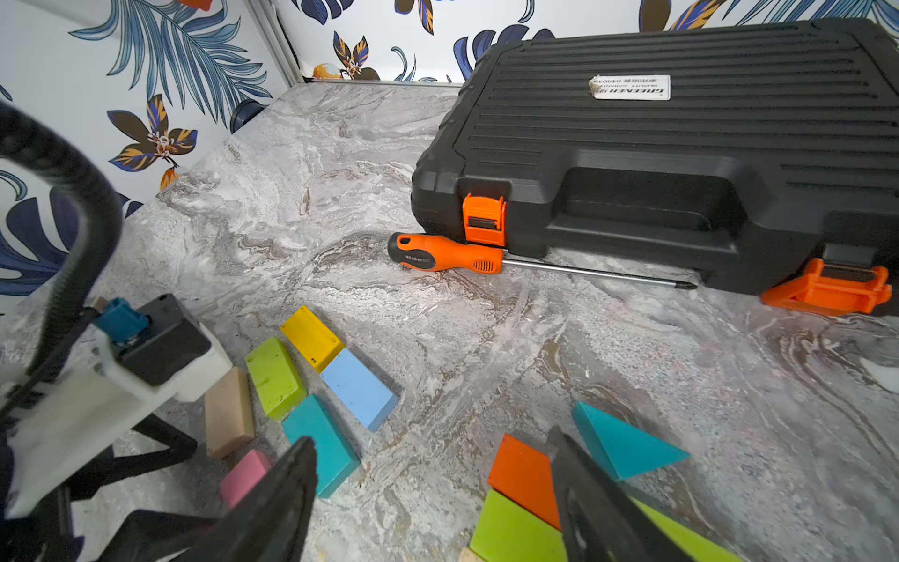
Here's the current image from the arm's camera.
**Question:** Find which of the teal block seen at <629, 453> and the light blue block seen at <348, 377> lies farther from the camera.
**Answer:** light blue block

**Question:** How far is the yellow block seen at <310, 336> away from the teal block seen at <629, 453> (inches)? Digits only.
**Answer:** 9.6

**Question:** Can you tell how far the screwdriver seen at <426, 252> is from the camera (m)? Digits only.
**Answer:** 0.286

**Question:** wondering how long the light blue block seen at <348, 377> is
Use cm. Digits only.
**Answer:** 6.3

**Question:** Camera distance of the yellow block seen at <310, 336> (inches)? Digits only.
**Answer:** 10.9

